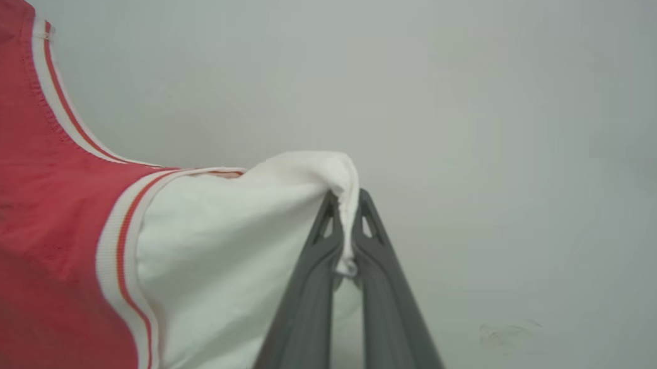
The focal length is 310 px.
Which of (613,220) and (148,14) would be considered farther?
(148,14)

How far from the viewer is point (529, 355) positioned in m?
0.516

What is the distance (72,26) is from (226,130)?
1.240 feet

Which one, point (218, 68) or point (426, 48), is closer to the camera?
point (426, 48)

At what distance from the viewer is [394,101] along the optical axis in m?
0.473

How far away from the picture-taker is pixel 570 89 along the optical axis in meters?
0.397

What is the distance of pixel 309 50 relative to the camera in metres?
0.487

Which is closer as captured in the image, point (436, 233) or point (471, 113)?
point (471, 113)

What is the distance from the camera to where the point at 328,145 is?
518mm

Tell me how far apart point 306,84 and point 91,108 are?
463 millimetres

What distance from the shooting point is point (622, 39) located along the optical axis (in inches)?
13.64

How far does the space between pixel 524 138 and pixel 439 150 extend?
0.402 ft

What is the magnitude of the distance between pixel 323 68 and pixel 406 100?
0.141 m

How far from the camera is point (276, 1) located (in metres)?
0.480

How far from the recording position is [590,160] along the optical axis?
419 mm

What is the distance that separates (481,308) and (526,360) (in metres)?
0.132

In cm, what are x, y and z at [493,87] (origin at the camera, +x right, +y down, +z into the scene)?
(24.1, -14.2, 43.3)

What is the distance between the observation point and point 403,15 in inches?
16.98

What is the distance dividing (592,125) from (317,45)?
420 mm

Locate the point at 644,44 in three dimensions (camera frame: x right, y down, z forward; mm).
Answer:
(390, -174, 339)

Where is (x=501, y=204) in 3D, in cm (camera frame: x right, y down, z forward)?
(27.1, 3.2, 46.6)

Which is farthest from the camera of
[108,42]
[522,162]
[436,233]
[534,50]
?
[108,42]

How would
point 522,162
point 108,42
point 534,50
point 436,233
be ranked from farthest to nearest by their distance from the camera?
point 108,42
point 436,233
point 522,162
point 534,50
